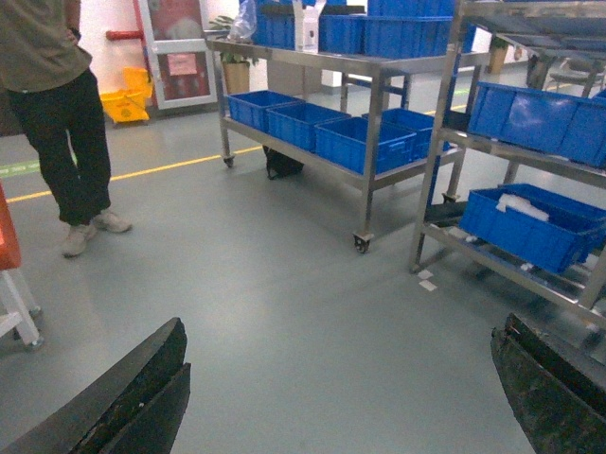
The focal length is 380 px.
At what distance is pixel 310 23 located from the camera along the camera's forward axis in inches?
74.31

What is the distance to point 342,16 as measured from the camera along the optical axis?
1854mm

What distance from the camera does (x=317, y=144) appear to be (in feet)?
6.535

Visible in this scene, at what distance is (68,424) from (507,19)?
1.478 m

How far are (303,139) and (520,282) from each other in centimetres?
127.2

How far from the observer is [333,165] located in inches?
74.95

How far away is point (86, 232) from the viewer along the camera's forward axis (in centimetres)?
196.5

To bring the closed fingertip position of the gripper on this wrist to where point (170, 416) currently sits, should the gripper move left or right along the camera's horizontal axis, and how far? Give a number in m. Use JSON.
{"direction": "left", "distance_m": 0.043}

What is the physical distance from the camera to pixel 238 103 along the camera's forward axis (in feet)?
8.202

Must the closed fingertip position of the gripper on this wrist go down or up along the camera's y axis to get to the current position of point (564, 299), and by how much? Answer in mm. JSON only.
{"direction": "down", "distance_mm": 179}

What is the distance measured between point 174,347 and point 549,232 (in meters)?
1.516

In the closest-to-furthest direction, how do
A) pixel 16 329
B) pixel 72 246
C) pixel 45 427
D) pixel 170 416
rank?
pixel 45 427
pixel 170 416
pixel 16 329
pixel 72 246

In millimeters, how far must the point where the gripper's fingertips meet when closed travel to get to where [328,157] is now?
1911

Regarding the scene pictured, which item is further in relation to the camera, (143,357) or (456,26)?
(456,26)

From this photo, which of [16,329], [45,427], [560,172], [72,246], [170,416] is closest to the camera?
[45,427]

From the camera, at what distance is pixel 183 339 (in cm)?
9.8

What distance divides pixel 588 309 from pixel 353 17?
157.7cm

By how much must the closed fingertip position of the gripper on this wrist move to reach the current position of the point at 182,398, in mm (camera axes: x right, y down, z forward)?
(-43, 20, 1)

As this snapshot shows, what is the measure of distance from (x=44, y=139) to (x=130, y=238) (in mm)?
598

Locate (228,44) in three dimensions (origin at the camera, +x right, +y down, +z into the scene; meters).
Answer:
(-0.507, -1.185, 2.334)

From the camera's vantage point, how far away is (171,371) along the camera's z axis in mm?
94

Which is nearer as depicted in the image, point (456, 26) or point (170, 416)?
point (170, 416)

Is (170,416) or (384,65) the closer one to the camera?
(170,416)

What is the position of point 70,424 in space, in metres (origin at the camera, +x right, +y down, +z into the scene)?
(-0.041, 0.032, 0.065)

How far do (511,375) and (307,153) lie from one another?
2013mm

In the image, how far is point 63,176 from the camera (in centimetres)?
176.7

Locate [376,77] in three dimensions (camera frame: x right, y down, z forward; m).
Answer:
(0.252, -0.627, 1.486)
